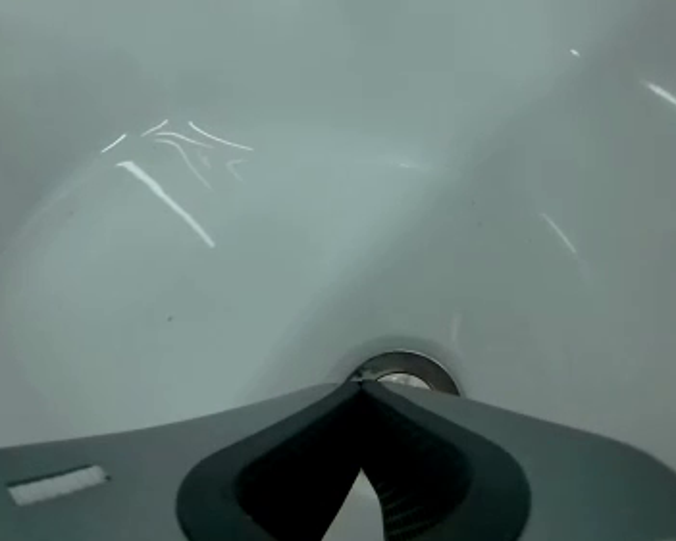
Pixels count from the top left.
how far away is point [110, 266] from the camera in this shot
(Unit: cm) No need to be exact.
I'd say 28 centimeters.
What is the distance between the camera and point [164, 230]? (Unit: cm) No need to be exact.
That's 28 centimeters.
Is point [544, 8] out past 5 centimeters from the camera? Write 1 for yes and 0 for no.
1
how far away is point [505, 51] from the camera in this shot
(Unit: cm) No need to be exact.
That's 14 centimeters.
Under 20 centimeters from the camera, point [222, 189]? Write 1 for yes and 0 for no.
0
